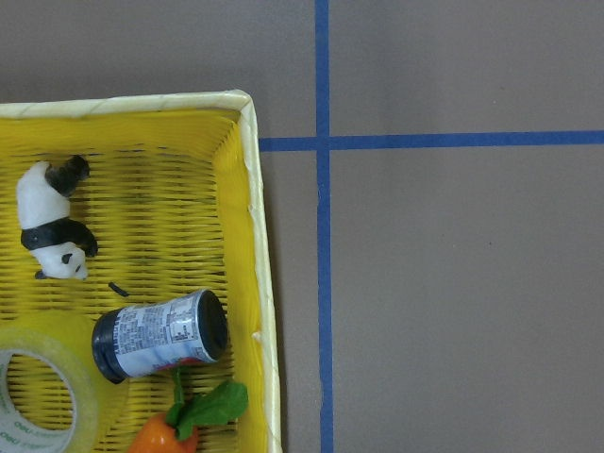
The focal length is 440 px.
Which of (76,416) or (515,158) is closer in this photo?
(76,416)

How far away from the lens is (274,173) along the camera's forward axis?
328 mm

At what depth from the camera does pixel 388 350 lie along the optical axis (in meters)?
0.336

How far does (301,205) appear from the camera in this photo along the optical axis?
32.9 centimetres

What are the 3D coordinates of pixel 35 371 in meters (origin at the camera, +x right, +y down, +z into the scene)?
(-0.204, 0.112, 0.332)

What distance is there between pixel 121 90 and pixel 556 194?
0.337m

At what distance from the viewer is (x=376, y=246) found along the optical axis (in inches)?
13.03

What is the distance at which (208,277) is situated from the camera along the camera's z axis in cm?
32.4

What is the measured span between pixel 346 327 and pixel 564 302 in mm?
167

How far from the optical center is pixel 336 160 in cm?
32.8

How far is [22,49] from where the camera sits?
0.328 m

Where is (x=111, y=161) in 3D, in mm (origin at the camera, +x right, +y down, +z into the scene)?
(-141, -47, 322)

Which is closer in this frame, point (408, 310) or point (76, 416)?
point (76, 416)

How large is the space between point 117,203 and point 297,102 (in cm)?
15.4

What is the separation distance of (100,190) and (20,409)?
0.180 m

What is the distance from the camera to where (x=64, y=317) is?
32.1cm

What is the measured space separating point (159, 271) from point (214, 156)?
96mm

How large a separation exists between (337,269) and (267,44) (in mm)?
176

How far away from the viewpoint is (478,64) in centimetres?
32.2

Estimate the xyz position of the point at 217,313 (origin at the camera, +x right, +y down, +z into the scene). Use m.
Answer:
(-0.058, 0.061, 0.300)

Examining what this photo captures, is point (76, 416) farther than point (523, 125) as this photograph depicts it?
No
